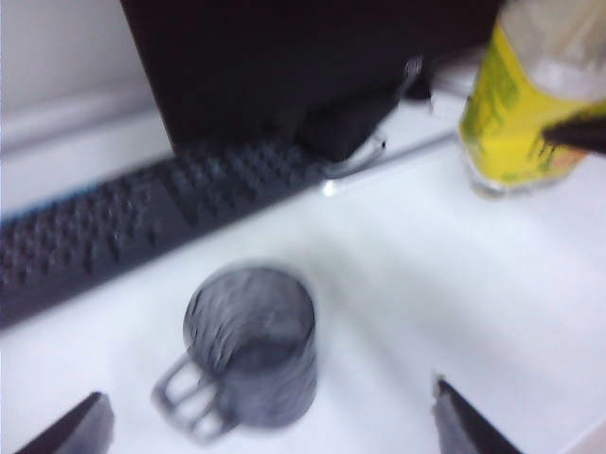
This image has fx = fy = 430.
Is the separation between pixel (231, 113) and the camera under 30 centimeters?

no

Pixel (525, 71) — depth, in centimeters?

around 17.4 centimeters

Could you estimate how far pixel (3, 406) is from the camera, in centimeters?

around 31.9 centimeters

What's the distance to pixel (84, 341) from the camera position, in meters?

around 0.355 meters

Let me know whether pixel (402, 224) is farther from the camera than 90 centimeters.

no

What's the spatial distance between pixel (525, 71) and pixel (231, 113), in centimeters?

around 29.0 centimeters

